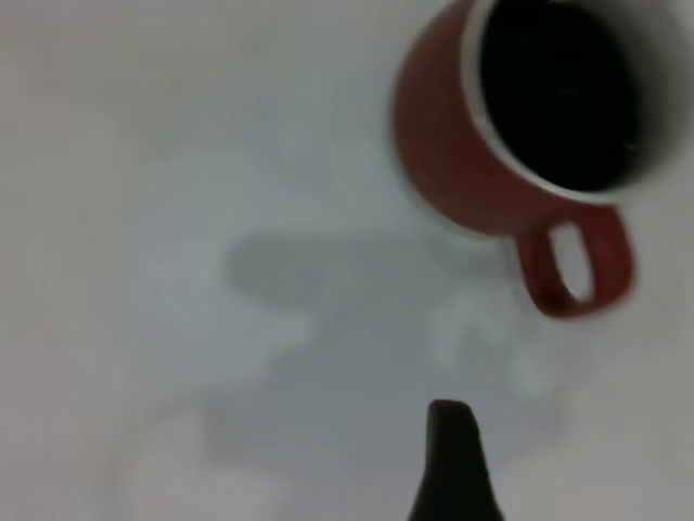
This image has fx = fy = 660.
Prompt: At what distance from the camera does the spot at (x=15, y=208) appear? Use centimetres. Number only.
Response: 25.9

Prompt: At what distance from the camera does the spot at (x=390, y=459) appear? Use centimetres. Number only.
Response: 28.6

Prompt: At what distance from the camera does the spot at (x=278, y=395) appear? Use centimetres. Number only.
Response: 27.7

